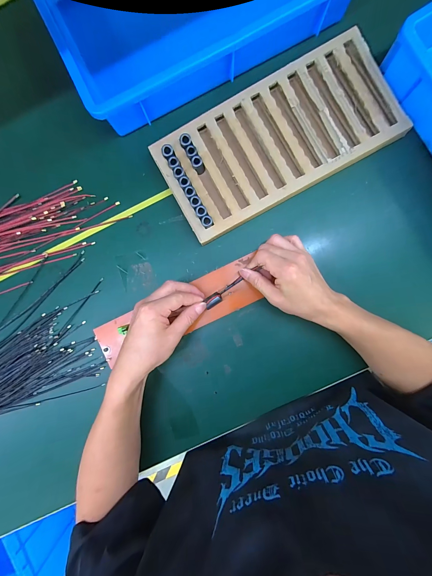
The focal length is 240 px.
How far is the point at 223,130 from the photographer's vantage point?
0.39 metres

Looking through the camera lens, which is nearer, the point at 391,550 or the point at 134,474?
the point at 391,550

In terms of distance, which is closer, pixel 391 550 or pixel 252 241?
pixel 391 550

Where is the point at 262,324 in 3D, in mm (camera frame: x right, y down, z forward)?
(76, 58, 391)

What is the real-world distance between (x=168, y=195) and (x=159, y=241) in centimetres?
7.7

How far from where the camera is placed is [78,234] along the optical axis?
406 millimetres

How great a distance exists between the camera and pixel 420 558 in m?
0.16

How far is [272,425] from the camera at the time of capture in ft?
1.17

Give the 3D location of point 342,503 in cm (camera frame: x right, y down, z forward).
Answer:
(10.4, 17.8, 20.0)

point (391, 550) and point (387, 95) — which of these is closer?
point (391, 550)

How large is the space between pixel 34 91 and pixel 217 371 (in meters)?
0.59

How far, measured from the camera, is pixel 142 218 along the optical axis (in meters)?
0.40

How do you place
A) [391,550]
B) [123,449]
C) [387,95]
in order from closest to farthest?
[391,550], [123,449], [387,95]

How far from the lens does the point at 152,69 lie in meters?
0.41

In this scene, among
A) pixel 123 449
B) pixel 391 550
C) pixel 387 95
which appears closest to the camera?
pixel 391 550

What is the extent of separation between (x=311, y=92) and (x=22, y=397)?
660 mm

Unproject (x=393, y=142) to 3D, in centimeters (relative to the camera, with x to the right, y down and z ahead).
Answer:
(27.5, -22.6, 37.5)

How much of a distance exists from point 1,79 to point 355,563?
2.546 ft

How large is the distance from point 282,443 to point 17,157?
2.067ft

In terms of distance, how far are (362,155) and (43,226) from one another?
1.705ft

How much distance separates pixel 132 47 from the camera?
415 mm

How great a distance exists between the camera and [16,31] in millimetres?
423

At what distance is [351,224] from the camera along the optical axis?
39.0 centimetres
